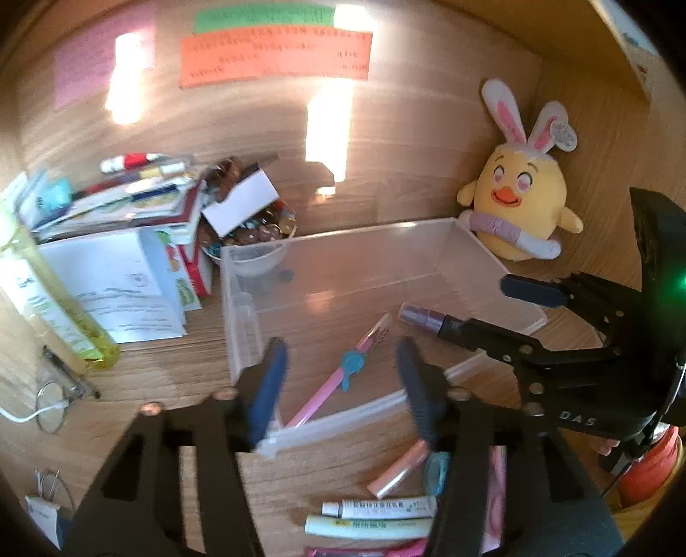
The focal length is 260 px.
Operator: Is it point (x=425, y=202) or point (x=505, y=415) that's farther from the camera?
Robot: point (x=425, y=202)
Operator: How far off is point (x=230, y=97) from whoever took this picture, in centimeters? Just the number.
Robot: 20.3
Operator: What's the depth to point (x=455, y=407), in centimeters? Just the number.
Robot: 6.9
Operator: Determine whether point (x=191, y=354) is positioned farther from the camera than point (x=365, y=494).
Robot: yes
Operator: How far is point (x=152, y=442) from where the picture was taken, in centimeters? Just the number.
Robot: 4.9
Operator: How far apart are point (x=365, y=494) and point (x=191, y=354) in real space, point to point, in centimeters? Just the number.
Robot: 19.6
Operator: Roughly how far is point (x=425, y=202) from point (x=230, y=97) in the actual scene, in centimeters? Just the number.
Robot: 31.7
